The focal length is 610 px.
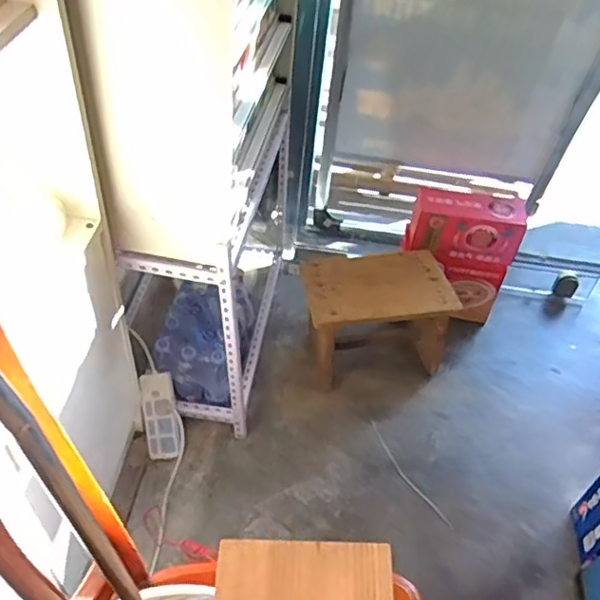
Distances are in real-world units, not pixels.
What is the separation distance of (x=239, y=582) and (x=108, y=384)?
0.878 m

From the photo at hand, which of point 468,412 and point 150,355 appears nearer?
point 150,355

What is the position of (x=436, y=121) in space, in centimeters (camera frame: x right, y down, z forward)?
(39.4, -51.5, 177.2)

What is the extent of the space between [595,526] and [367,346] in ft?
2.136

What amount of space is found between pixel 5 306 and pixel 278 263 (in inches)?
37.28

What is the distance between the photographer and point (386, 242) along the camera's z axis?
1.889 meters

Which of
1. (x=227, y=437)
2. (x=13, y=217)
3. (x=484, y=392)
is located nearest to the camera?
(x=13, y=217)

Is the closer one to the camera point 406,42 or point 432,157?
point 406,42

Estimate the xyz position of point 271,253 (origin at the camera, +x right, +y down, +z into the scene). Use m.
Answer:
(-0.083, -0.136, 1.809)

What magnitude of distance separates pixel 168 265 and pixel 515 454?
94.7 cm

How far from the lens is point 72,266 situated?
3.229 ft

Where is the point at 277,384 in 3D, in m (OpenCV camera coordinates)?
(-0.056, 0.212, 1.547)

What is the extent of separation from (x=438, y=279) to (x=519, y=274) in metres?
0.474

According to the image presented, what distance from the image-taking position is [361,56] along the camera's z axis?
1.537 metres

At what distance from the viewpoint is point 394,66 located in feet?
5.150

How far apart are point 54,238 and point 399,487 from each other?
2.971 ft

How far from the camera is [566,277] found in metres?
1.816

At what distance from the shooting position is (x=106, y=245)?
1076mm

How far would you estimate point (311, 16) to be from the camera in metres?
1.474

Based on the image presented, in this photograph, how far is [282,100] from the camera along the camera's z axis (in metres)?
1.435

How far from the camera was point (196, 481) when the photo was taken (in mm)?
1354

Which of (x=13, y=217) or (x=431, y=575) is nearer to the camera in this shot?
(x=13, y=217)

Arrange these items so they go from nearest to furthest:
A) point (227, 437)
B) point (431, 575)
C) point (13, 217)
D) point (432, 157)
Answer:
1. point (13, 217)
2. point (431, 575)
3. point (227, 437)
4. point (432, 157)
